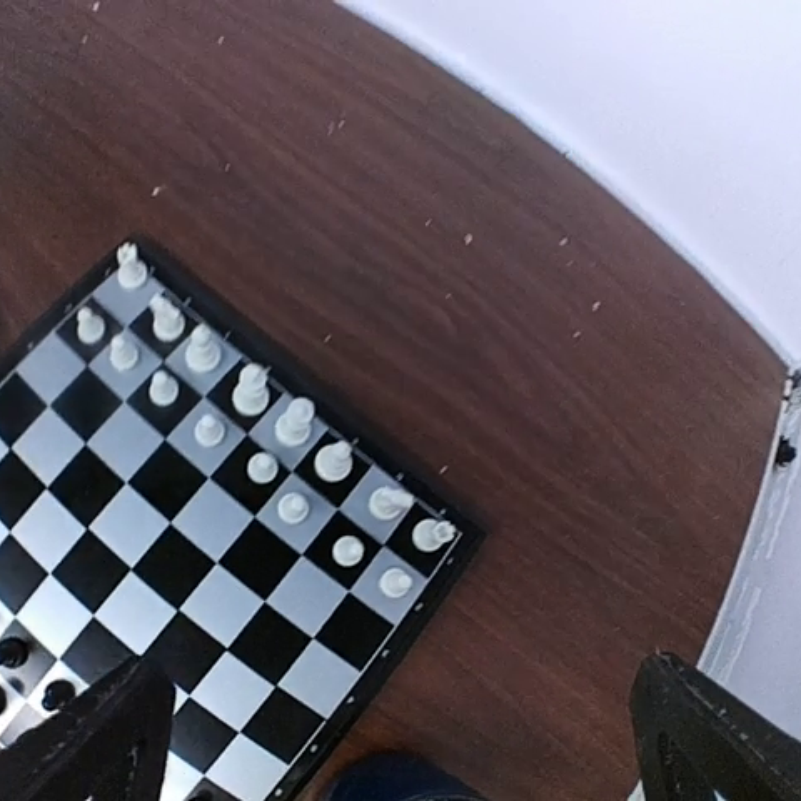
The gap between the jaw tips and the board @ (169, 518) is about 214 millimetres.
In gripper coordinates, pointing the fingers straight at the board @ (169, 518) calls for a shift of 117 millimetres to the left and 79 millimetres down.
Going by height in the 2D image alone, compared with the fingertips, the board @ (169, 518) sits higher.
